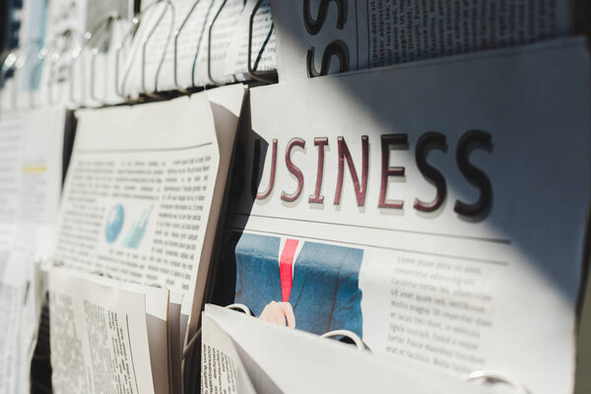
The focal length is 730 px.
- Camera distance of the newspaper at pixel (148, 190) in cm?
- 93.7 cm
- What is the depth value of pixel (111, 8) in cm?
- 117.7 cm
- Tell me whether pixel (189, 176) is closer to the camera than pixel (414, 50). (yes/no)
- no
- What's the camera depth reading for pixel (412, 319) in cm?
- 70.1 cm
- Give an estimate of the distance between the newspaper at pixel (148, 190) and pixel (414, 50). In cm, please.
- 39.1 cm
